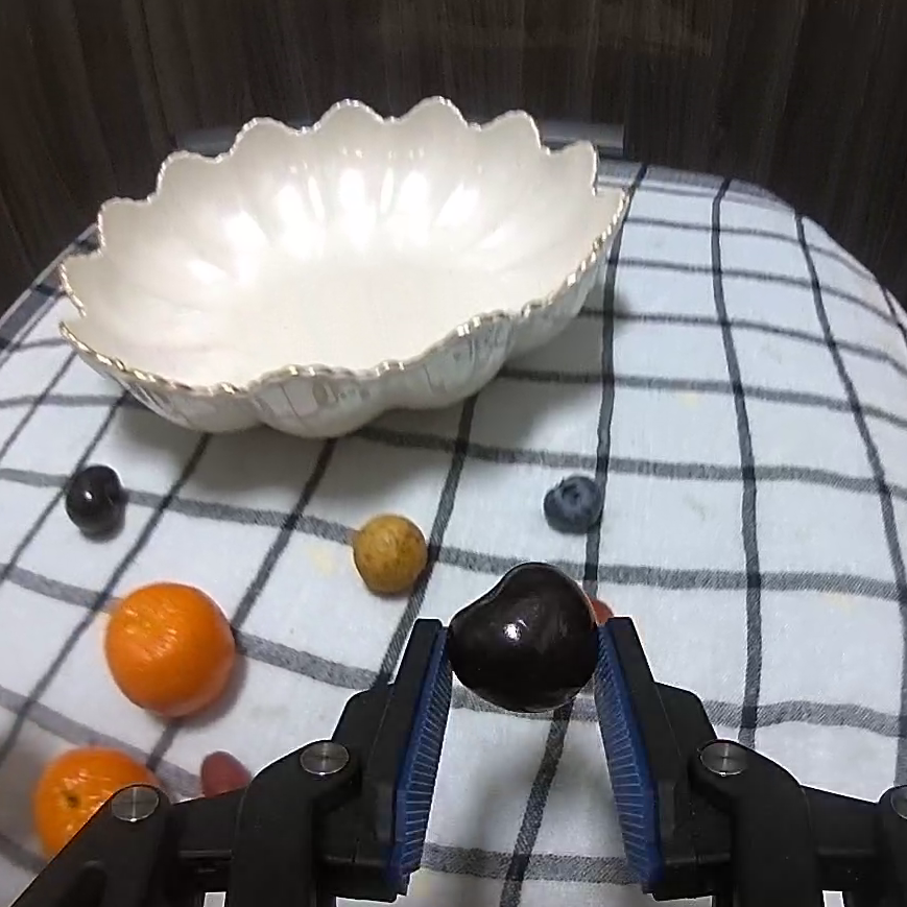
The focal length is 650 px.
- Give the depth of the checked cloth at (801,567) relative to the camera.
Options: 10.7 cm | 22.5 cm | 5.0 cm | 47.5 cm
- 22.5 cm
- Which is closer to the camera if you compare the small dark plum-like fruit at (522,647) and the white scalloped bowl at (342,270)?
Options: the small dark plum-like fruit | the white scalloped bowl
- the small dark plum-like fruit
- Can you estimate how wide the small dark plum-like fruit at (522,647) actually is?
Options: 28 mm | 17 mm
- 28 mm
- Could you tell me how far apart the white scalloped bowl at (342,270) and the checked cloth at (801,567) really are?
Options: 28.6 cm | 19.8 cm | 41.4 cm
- 28.6 cm
